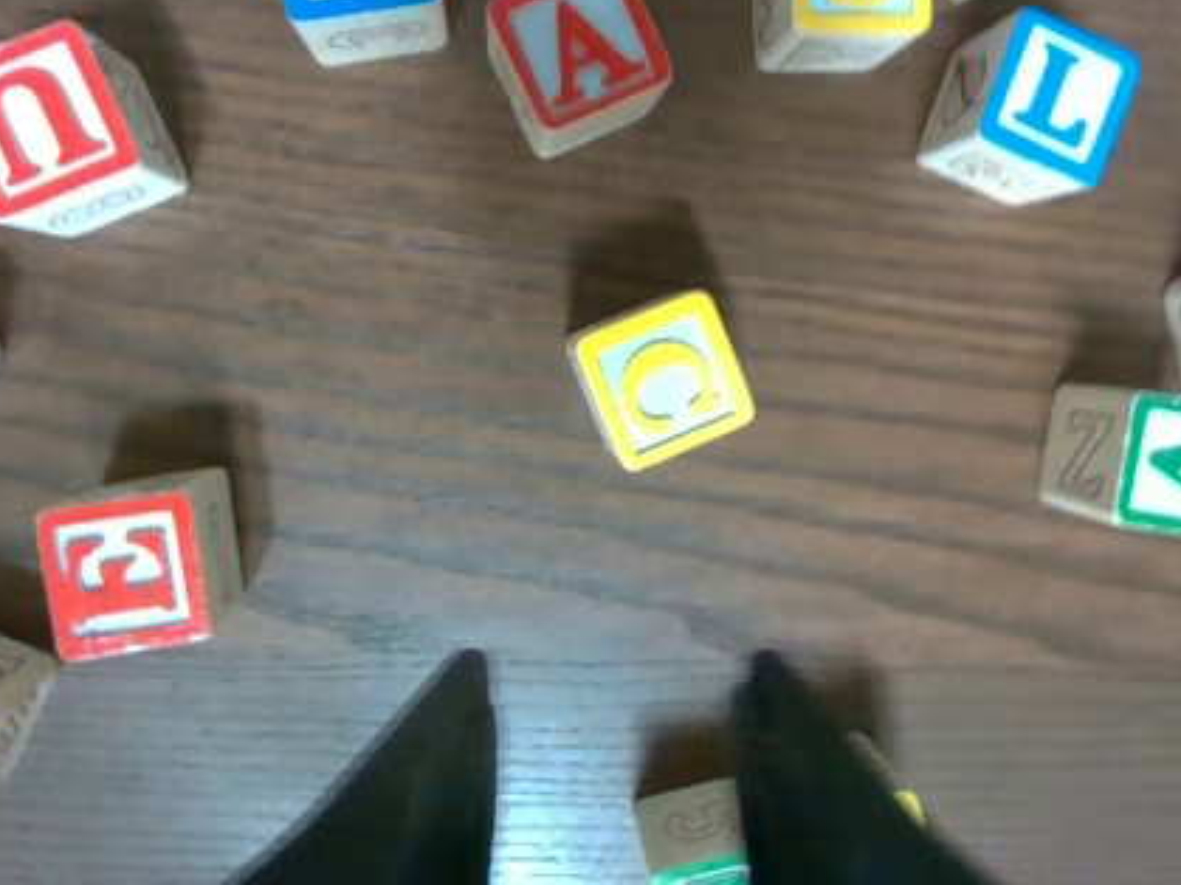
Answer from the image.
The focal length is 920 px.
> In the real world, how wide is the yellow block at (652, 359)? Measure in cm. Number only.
3
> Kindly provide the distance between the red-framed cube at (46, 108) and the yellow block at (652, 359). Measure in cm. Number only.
12
